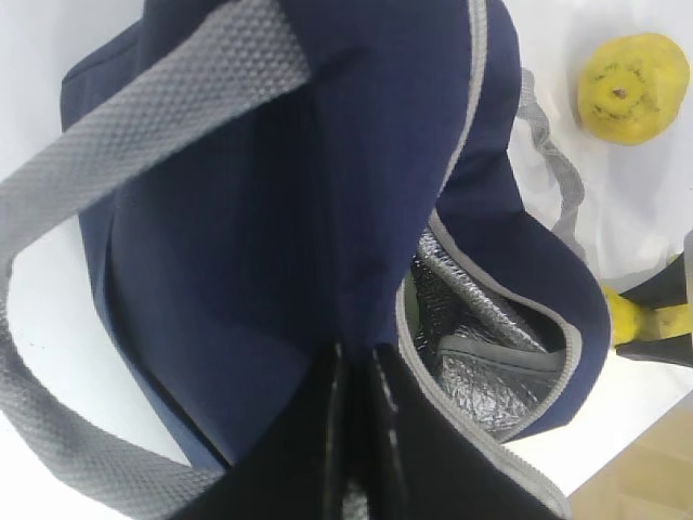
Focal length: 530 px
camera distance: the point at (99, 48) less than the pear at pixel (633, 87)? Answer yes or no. Yes.
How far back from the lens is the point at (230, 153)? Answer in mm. Roughly 113 millimeters from the viewpoint.
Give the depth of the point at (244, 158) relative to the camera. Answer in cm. 11.3 centimeters, roughly.
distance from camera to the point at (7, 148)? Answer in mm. Estimated at 217 millimeters.
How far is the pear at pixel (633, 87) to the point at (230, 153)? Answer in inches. Close to 10.3 inches.
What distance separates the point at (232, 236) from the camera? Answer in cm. Roughly 12.0 centimeters.
